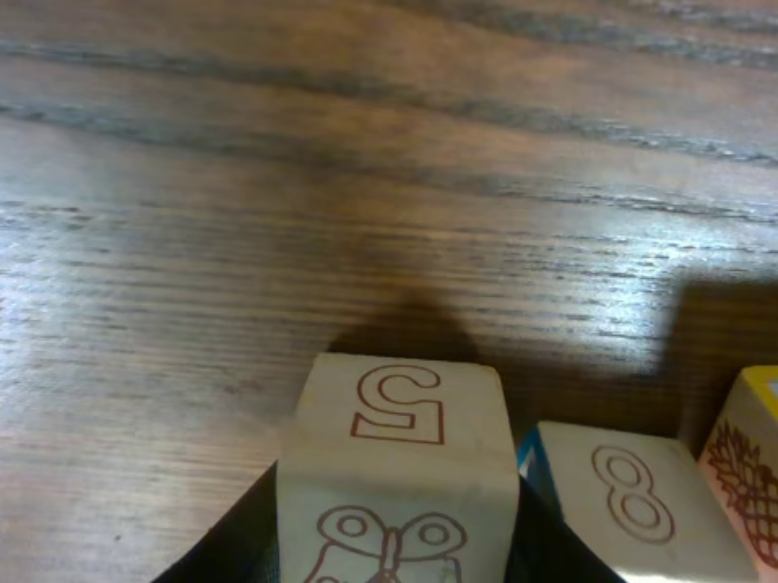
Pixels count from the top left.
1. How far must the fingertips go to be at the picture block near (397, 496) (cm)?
That's about 2.7 cm.
